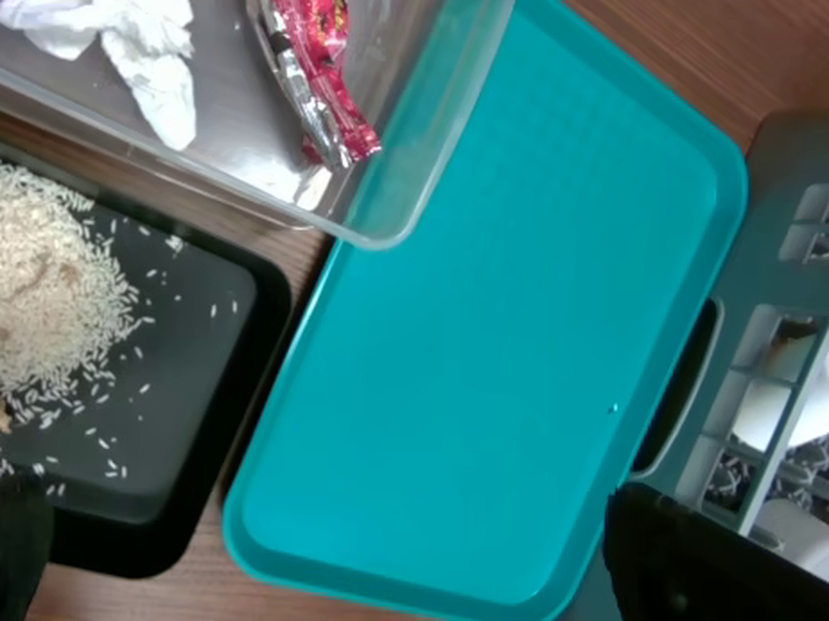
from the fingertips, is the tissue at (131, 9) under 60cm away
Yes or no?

yes

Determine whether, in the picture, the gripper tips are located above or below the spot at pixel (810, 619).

above

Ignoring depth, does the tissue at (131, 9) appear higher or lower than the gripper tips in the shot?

higher

